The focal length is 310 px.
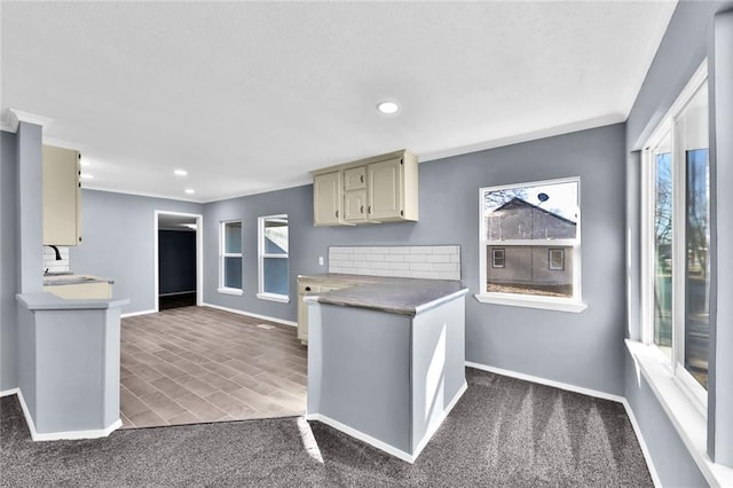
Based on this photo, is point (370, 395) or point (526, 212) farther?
point (526, 212)

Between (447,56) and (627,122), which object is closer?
(447,56)

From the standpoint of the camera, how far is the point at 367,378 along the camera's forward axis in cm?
203

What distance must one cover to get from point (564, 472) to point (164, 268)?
9.84 meters

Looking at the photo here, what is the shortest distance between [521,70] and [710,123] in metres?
1.08

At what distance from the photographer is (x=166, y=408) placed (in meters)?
2.45

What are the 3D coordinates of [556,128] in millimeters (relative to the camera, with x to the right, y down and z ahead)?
(1667, -1012, 2744)

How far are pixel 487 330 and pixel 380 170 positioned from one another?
2.05 metres

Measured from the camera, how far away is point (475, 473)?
1748mm

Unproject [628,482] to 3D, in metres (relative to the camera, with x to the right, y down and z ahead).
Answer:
(1.41, 1.28, 1.68)

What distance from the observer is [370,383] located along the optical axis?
201 centimetres

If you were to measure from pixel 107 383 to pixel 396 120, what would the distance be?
111 inches

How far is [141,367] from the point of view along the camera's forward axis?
3.30 m

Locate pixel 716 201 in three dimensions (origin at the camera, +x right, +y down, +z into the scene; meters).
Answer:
(1.09, -0.13, 0.97)

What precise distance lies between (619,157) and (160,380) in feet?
14.7

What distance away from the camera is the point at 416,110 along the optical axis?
2387mm

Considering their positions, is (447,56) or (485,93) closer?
(447,56)

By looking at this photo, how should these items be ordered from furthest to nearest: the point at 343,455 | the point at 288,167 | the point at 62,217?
the point at 288,167 → the point at 62,217 → the point at 343,455

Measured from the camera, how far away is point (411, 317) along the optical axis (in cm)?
184

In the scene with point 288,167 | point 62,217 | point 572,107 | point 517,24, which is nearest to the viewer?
point 517,24

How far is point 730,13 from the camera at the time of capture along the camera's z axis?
96cm

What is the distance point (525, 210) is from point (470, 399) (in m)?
1.79

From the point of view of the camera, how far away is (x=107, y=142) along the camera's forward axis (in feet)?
10.0
